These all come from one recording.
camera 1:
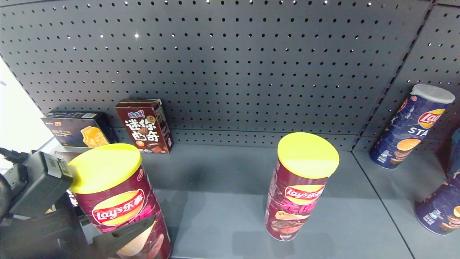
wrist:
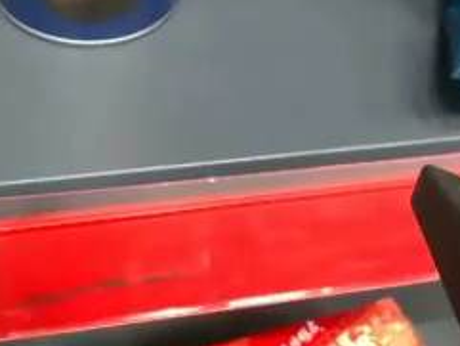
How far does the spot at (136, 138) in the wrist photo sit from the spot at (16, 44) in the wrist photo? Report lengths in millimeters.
Approx. 58 millimetres
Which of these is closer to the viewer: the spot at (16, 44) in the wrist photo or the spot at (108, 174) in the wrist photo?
The spot at (108, 174) in the wrist photo
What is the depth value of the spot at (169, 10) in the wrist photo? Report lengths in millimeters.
Approx. 225 millimetres
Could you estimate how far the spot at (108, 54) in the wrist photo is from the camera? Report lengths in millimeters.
Approx. 213 millimetres
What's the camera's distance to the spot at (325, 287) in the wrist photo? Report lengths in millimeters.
Approx. 208 millimetres
